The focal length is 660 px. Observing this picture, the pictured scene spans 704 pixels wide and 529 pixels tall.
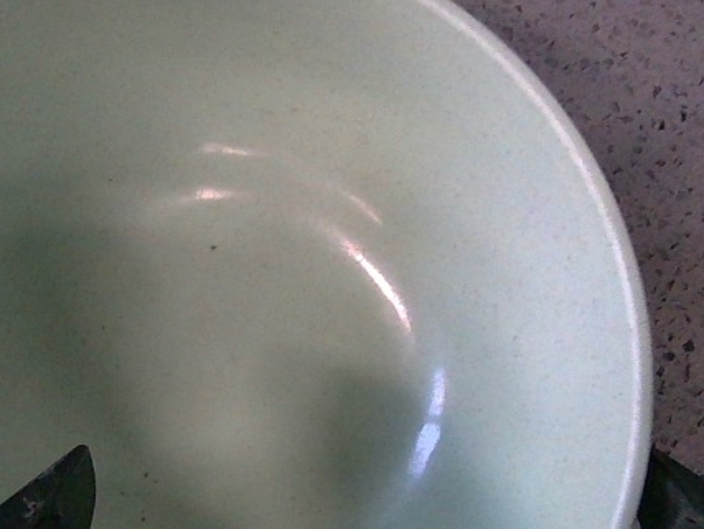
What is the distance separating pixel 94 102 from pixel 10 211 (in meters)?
0.027

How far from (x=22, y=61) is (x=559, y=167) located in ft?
0.280

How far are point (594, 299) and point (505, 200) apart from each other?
0.076 ft

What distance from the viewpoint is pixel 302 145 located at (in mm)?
139

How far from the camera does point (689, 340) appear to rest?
15.6 cm

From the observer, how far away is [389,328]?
147 mm

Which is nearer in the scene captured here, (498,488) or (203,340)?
(498,488)

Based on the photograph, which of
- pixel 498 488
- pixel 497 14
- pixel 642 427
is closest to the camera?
pixel 642 427

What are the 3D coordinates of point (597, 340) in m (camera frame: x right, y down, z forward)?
(0.036, 0.012, 0.101)

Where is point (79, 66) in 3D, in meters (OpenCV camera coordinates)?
(-0.047, -0.034, 0.112)

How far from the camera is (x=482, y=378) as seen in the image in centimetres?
12.8

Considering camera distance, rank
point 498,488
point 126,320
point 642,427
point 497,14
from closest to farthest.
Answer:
point 642,427 < point 498,488 < point 126,320 < point 497,14

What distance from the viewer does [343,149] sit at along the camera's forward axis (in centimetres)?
13.6

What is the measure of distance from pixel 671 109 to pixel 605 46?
22 mm

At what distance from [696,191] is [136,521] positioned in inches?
5.86

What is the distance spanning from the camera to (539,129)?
9.9cm

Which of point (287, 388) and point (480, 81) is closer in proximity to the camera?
point (480, 81)

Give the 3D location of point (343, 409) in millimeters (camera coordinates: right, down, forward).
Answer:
(-2, 32, 144)

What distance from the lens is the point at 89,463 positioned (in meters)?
0.094

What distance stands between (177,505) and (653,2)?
0.162m

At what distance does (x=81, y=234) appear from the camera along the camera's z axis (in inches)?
5.57

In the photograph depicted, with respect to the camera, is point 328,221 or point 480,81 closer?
point 480,81

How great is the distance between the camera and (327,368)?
14.5 centimetres
